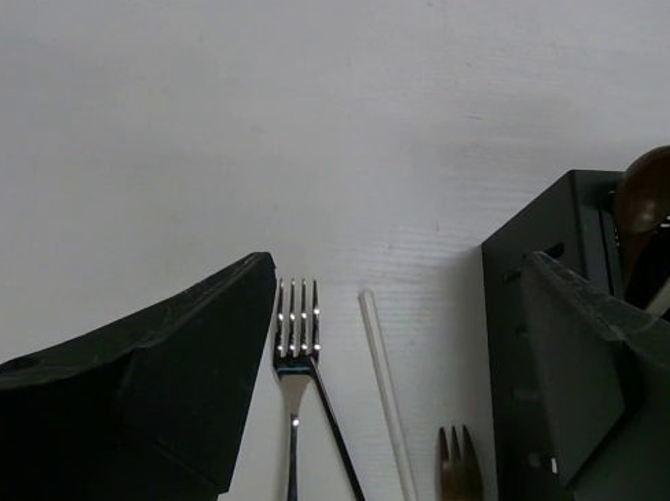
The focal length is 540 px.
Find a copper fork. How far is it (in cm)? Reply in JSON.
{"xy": [454, 487], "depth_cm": 29.7}
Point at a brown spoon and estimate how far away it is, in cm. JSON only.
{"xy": [652, 184], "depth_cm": 21.6}
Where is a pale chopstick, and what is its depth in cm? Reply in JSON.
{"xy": [385, 382], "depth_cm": 31.0}
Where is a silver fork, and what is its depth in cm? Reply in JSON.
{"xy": [296, 342], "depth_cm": 30.9}
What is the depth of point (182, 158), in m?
0.333
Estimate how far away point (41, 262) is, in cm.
29.8
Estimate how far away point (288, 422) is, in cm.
29.6
